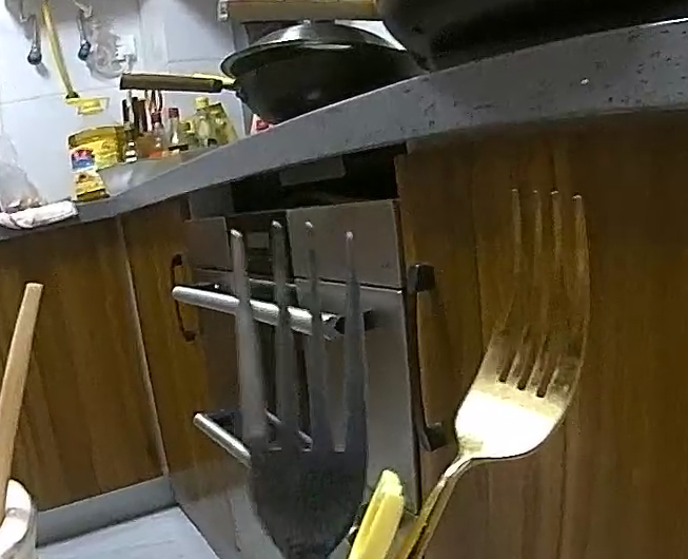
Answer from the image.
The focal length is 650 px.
### Which has the lower depth value, the point at (99, 427) or the point at (431, 69)?
point at (431, 69)

### Which has the lower depth value, the point at (56, 154) or the point at (353, 428)?
point at (353, 428)

### Which has the lower depth value, the point at (386, 302) or the point at (31, 119)?
point at (386, 302)

